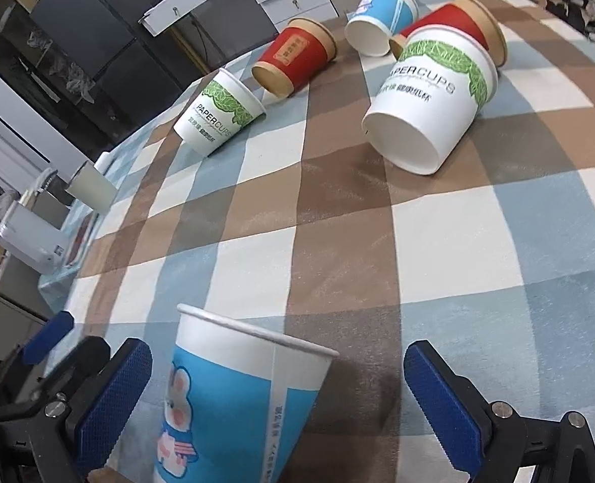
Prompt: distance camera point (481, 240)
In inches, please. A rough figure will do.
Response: Around 6 inches

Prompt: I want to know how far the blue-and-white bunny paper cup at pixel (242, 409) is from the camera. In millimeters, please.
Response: Around 97 millimeters

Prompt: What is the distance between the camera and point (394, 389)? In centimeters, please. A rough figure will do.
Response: Around 13 centimeters

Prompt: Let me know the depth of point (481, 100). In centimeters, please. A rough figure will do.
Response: Around 16 centimeters

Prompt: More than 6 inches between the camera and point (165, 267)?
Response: Yes

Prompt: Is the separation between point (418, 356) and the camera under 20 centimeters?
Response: Yes

